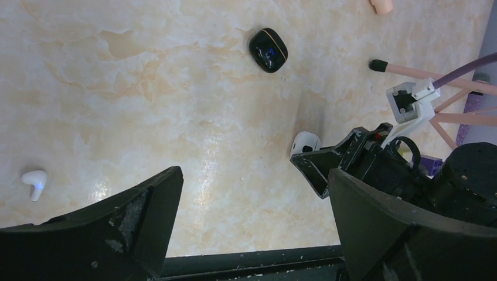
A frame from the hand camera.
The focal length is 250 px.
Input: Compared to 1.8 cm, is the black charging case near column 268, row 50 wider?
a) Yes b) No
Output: a) Yes
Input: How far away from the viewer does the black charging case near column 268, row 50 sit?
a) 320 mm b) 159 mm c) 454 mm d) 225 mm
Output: a) 320 mm
